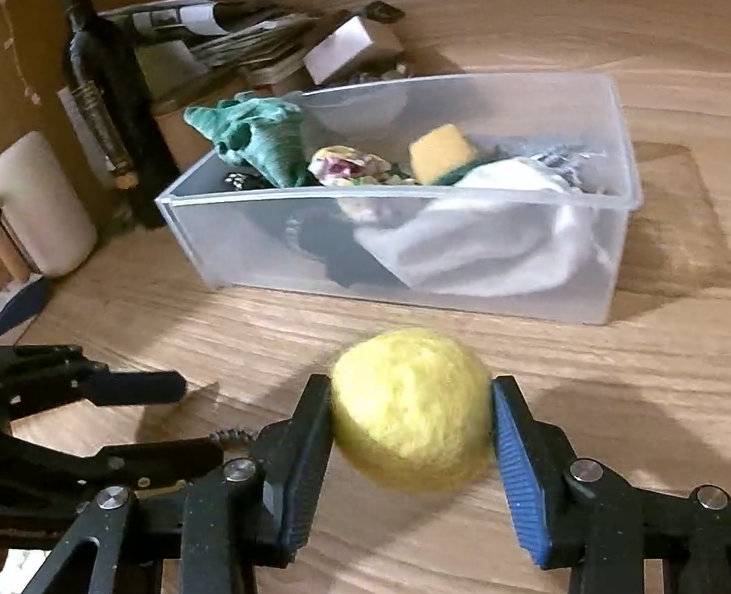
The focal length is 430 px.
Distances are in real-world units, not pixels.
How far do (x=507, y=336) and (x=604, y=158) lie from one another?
10.1 centimetres

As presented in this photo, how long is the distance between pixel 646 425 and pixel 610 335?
0.161 ft

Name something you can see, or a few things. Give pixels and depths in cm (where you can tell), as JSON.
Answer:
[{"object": "white mug", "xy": [41, 211], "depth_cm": 34.7}, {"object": "white cloth", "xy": [492, 232], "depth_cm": 16.9}, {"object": "green cloth", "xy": [259, 141], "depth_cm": 24.6}, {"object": "clear plastic bin", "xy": [281, 267]}, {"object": "yellow felt ball", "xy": [411, 408], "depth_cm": 10.2}, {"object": "dark wine bottle", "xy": [100, 85], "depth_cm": 29.9}]

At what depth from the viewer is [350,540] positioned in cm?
14.5

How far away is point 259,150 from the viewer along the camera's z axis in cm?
24.6

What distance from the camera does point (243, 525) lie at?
6.8 cm

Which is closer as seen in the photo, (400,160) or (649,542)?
(649,542)

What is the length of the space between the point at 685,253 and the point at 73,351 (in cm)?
34.3

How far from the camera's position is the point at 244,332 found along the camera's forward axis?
0.816 feet

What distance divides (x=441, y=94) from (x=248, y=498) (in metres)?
0.285

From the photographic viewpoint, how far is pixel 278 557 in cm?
6.5

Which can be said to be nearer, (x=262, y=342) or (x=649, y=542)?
(x=649, y=542)

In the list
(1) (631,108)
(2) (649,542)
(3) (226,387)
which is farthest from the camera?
(1) (631,108)

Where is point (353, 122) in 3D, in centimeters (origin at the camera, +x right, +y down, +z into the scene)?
(-1.2, -13.9, 32.8)

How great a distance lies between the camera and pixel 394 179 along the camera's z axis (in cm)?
25.9

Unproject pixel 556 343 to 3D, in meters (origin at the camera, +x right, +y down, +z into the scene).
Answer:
(0.086, 0.022, 0.182)

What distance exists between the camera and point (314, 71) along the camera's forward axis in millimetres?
367

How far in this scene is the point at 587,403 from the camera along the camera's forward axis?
0.156 metres
